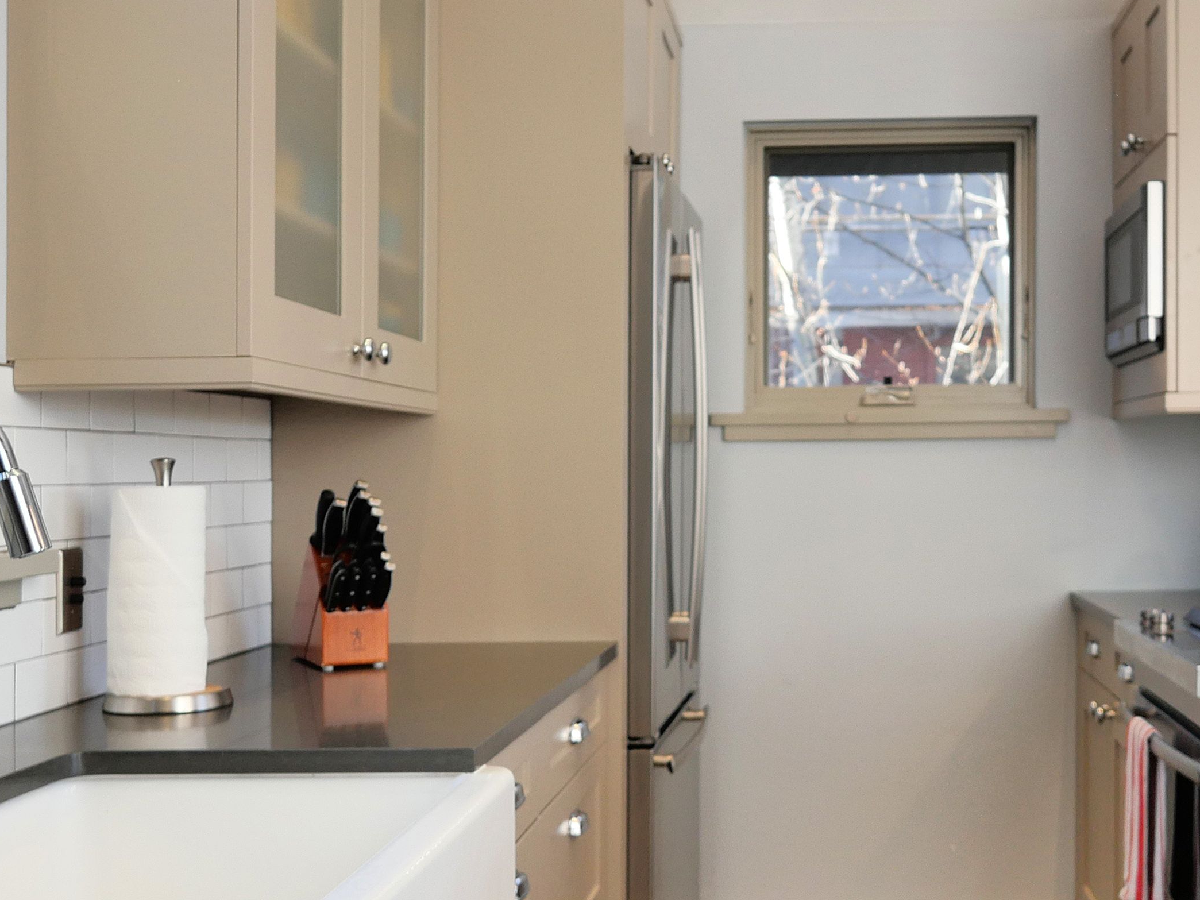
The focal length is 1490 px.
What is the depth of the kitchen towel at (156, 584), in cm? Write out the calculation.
Edges: (157, 459), (156, 698)
Physical size ≈ 33.5 cm
Size in pixels = sqrt((157 - 156)^2 + (698 - 459)^2) = 239 px
Depth = focal length * physical size / size in pixels = 1490 * 33.5 / 239 = 208.8 cm
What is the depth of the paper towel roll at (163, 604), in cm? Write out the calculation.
Edges: (161, 485), (156, 696)
Physical size ≈ 29.6 cm
Size in pixels = sqrt((161 - 156)^2 + (696 - 485)^2) = 211 px
Depth = focal length * physical size / size in pixels = 1490 * 29.6 / 211 = 209.0 cm
